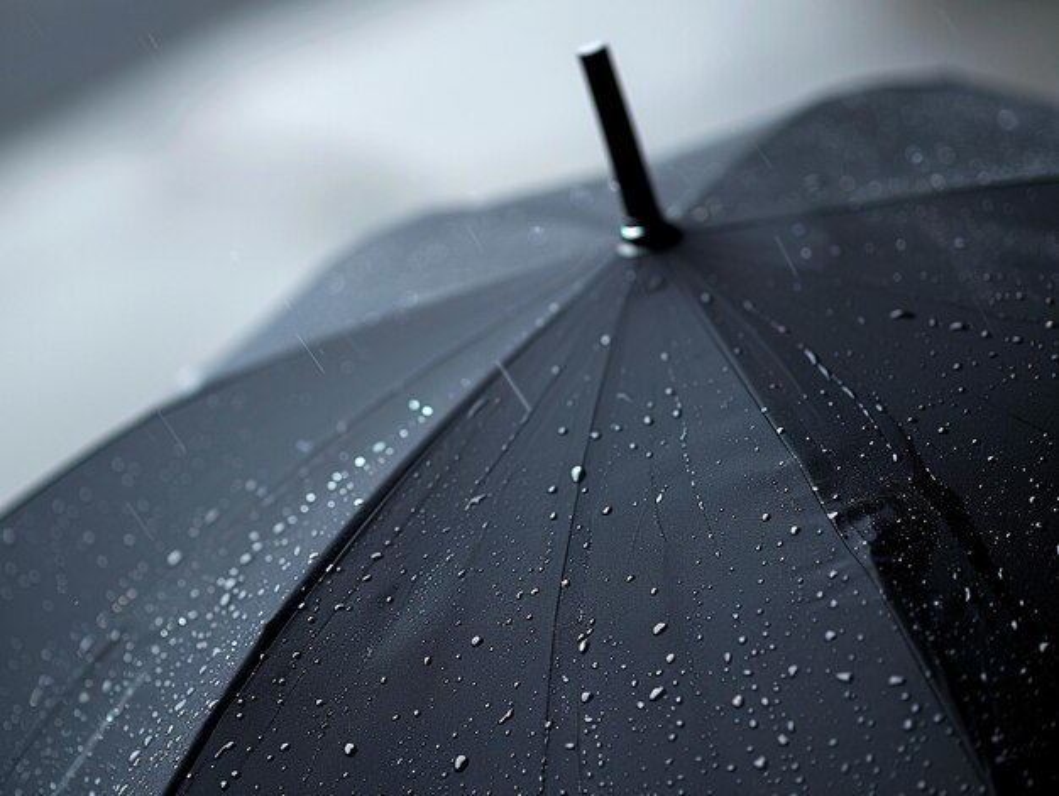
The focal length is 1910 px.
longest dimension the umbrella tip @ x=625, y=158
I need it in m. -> Along its longest axis, the umbrella tip @ x=625, y=158 measures 0.065 meters.
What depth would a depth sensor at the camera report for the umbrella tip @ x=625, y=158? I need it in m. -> The distance from the camera to the umbrella tip @ x=625, y=158 is 0.569 meters.
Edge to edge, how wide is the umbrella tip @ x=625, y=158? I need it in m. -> The span of the umbrella tip @ x=625, y=158 from edge to edge is 0.009 meters.
